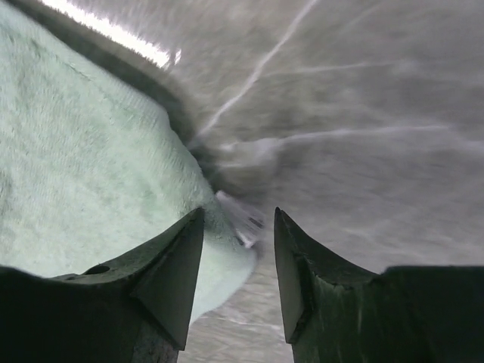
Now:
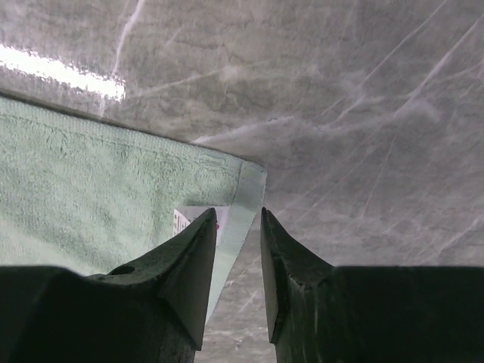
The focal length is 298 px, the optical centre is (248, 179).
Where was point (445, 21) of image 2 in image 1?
out of view
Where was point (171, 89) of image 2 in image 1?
[333, 72]
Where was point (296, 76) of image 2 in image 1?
[472, 84]
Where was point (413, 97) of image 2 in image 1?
out of view
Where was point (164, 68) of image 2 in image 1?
[337, 48]
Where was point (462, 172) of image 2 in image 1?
out of view
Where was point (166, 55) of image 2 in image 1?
[345, 35]
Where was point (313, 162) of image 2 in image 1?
[444, 177]
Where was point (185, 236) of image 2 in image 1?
on the gripper
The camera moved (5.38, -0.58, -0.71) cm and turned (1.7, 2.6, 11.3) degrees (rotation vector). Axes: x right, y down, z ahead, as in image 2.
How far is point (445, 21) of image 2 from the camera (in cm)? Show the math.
In image 1: out of view, so can't triangulate
Estimated depth ≈ 12.0 cm
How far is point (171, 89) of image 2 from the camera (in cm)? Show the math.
In image 1: (333, 72)
Lens distortion: small
Without the rotation = (333, 72) rotated by (-1.7, -2.6, -11.3) degrees = (297, 70)
Parallax in x = 297 - 171 = 126 px
Pixels from centre = 297 - 248 = 49 px
Depth = (focal length * move right - pixels from centre * move ahead) / parallax = (298 * 5.38 - 49 * (-0.71)) / 126 = (1603.24 - (-34.79)) / 126 = 1638.03 / 126 = 13.0 cm
